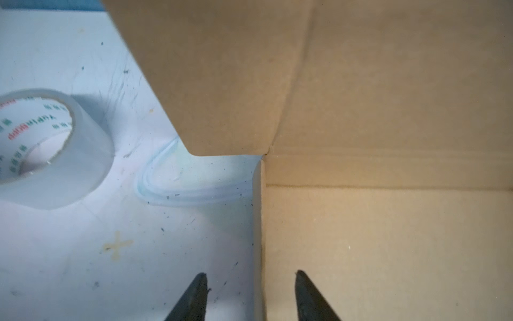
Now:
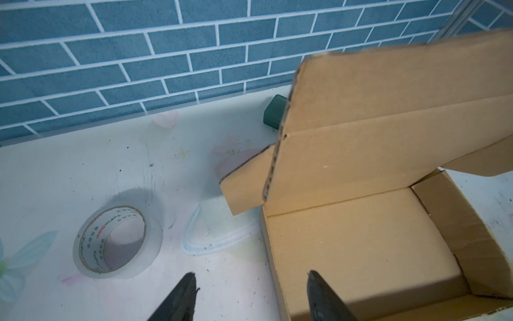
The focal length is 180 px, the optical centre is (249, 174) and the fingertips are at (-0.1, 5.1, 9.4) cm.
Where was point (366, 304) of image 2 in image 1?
out of view
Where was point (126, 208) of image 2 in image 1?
[57, 103]
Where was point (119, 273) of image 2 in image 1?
[14, 189]
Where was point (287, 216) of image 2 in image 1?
[301, 191]
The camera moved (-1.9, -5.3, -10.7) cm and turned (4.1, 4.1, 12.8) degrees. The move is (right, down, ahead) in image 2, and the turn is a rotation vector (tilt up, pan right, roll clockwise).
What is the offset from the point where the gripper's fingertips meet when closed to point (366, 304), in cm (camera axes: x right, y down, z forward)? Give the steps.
Match in image 1: out of view, so can't triangulate
Depth by eye ≈ 25.1 cm
Right of the camera ≈ 16.5 cm
Down from the camera ≈ 16.8 cm
From the fingertips = (right, down, depth) - fingertips = (16.5, 16.8, 25.1) - (-0.1, 5.1, 9.4) = (16.6, 11.7, 15.7) cm
Between the fingers? no
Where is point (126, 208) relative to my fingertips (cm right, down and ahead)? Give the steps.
Match in image 1: (57, 103)
Lens distortion: small
Corrected for the turn = (57, 103) rotated by (-4.1, -4.1, -12.8) degrees = (20, 160)
Shift in x = 20 - 126 = -106 px
Pixels from centre = 20 - 249 = -229 px
Depth = (focal length × move right - pixels from centre × move ahead) / shift = (180 × (-1.9) - (-229) × (-10.7)) / (-106) = (-342 - 2450.3) / (-106) = -2792.3 / (-106) = 26.3 cm
Right of the camera ≈ -18.0 cm
Down from the camera ≈ 4.4 cm
From the fingertips = (right, down, depth) - fingertips = (-18.0, 4.4, 26.3) - (-0.1, 5.1, 9.4) = (-17.9, -0.7, 16.9) cm
Between the fingers? no
